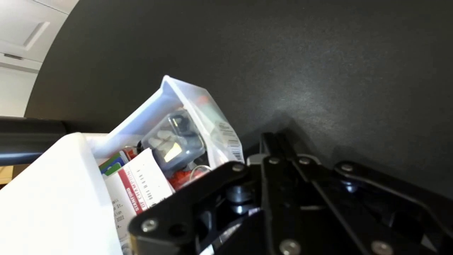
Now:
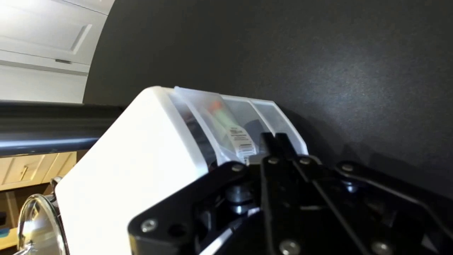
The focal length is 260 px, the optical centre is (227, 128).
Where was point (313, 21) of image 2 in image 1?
[240, 73]
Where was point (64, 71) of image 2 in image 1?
[14, 67]
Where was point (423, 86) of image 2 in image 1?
[314, 140]
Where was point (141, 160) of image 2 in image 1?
[62, 196]
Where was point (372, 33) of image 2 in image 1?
[282, 91]
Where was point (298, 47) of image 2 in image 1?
[227, 93]
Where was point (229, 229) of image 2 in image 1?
moved
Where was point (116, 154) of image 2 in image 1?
[41, 187]
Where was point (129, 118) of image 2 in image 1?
[55, 157]
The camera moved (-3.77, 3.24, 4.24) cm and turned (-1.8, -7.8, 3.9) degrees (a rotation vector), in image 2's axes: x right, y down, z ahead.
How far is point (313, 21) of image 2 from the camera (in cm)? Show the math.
Same point in image 1: (240, 73)
Lens distortion: small
With the camera's turn undone = (240, 73) rotated by (1.8, 7.8, -3.9) degrees = (272, 61)
Shift in x = 272 - 313 = -41 px
Pixels from centre = 272 - 227 = 45 px
Depth = (focal length * move right - pixels from centre * move ahead) / shift = (260 * (-3.77) - 45 * 4.24) / (-41) = (-980.2 - 190.8) / (-41) = -1171 / (-41) = 28.6 cm
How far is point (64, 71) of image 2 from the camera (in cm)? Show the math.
Same point in image 1: (14, 67)
Lens distortion: small
With the camera's turn undone = (14, 67) rotated by (1.8, 7.8, -3.9) degrees = (63, 77)
Shift in y = 77 - 71 = 6 px, too small to triangulate
Depth by eye ≈ 181.6 cm
